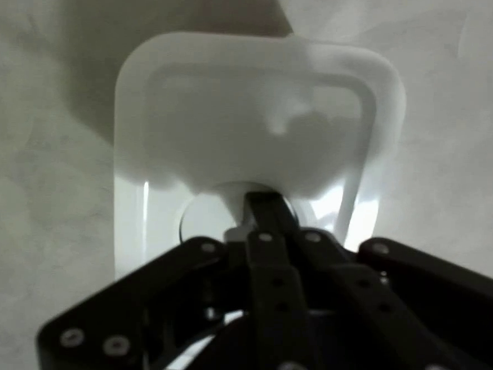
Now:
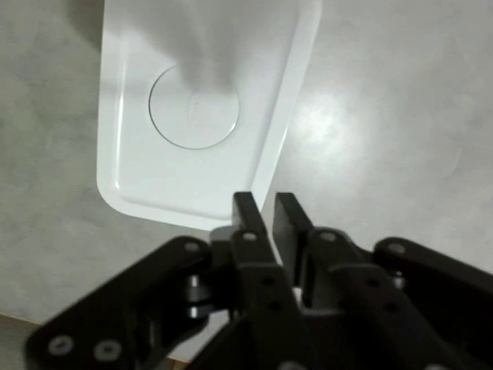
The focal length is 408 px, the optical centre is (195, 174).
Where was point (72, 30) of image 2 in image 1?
[72, 126]
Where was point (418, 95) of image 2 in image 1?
[471, 174]
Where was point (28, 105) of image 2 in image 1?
[23, 207]
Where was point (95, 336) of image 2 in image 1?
on the gripper
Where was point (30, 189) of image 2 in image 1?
[28, 298]
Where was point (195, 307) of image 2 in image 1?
on the gripper
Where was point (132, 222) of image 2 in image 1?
hidden
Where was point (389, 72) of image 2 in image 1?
[436, 152]
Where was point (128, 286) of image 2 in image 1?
on the gripper
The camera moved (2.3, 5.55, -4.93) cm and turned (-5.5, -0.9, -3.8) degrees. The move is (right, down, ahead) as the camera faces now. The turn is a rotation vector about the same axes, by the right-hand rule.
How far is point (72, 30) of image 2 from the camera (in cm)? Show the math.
Same point in image 1: (72, 126)
Lens distortion: small
Corrected for the turn = (72, 126) rotated by (5.5, 0.9, 3.8) degrees = (82, 78)
Disparity in y = 78 - 30 = 48 px
Pixels from centre = 78 - 174 = -96 px
Depth = (focal length * move down - pixels from centre * move ahead) / disparity = (408 * 5.55 - (-96) * (-4.93)) / 48 = (2264.4 - 473.28) / 48 = 1791.12 / 48 = 37.3 cm
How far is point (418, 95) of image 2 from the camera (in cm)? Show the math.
Same point in image 1: (471, 174)
Lens distortion: small
Corrected for the turn = (471, 174) rotated by (5.5, 0.9, 3.8) degrees = (482, 153)
Disparity in x = 482 - 418 = 64 px
Pixels from centre = 482 - 195 = 287 px
Depth = (focal length * move right - pixels from centre * move ahead) / disparity = (408 * 2.3 - 287 * (-4.93)) / 64 = (938.4 - (-1414.91)) / 64 = 2353.31 / 64 = 36.8 cm
